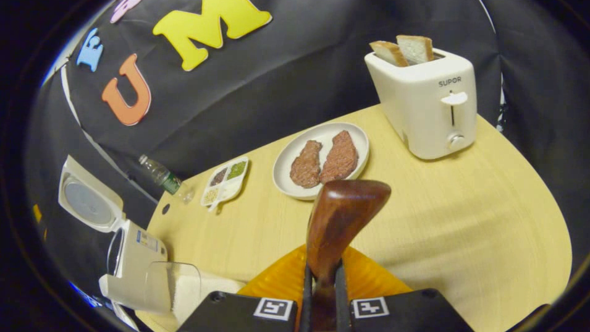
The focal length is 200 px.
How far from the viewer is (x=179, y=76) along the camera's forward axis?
550mm

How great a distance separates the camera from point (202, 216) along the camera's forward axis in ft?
1.59

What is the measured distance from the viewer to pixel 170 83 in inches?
22.24

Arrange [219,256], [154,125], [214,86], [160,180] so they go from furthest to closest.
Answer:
[154,125], [214,86], [160,180], [219,256]

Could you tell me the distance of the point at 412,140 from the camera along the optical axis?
25.2 cm

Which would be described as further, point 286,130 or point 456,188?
point 286,130

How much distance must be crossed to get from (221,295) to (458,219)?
0.26 metres

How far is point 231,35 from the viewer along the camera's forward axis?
46.1 cm

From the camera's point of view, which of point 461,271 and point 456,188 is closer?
point 461,271

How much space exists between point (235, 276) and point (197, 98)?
2.044 feet

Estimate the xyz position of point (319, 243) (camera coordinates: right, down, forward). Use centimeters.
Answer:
(1.0, 3.9, 8.2)

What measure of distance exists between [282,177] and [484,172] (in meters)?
0.36

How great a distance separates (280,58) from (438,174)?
52.9cm

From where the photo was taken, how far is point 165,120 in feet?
2.16

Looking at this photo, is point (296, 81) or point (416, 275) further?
point (296, 81)

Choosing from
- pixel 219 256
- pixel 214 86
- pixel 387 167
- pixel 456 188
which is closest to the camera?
pixel 456 188

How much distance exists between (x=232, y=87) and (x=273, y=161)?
32.6cm

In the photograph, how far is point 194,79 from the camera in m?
0.56

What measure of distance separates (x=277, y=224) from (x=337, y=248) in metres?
0.27

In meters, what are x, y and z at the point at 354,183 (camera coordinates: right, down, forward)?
(0.022, 0.008, 0.073)

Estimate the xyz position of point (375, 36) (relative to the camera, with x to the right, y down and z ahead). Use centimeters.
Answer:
(21.4, -42.6, 42.1)

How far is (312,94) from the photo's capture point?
22.75 inches

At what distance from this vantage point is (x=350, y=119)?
17.95 inches
